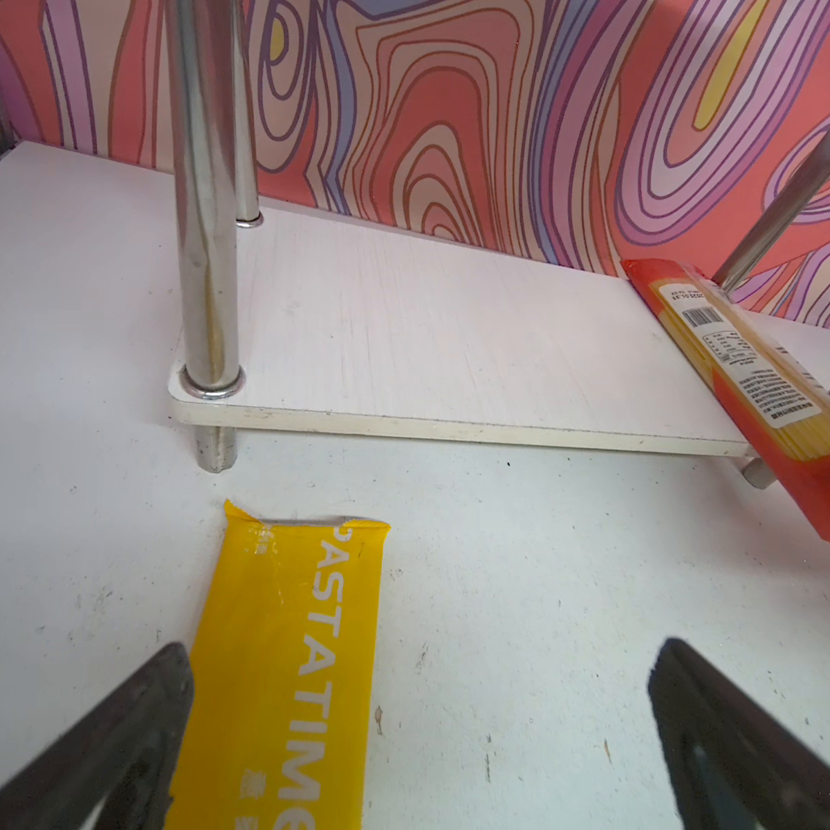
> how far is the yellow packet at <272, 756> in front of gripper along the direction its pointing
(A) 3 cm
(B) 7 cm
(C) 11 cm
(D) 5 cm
D
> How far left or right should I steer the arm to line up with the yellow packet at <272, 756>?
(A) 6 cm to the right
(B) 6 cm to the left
B
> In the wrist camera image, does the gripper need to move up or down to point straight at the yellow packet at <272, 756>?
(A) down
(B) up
A
